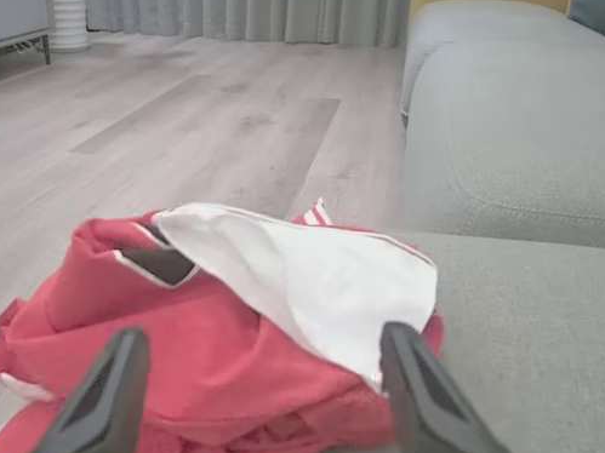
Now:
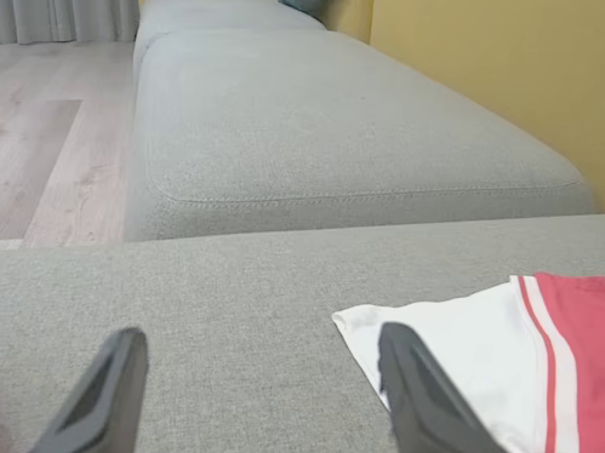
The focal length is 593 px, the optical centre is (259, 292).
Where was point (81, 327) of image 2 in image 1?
[444, 299]
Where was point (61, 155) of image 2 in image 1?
[320, 149]
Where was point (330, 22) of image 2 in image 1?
out of view
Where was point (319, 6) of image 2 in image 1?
out of view
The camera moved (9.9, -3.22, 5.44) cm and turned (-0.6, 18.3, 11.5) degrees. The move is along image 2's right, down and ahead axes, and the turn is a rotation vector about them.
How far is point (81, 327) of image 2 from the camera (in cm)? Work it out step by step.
In image 1: (444, 299)
Lens distortion: small
Corrected for the turn = (444, 299) rotated by (0.6, -18.3, -11.5) degrees = (247, 276)
Parallax in x = 247 - 81 = 166 px
Pixels from centre = 247 - 259 = -12 px
Depth = (focal length · move right - pixels from centre · move ahead) / parallax = (593 · 9.9 - (-12) · 5.44) / 166 = (5870.7 - (-65.28)) / 166 = 5935.98 / 166 = 35.8 cm
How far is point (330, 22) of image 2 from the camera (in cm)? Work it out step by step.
In image 1: out of view, so can't triangulate
Depth by eye ≈ 185.8 cm
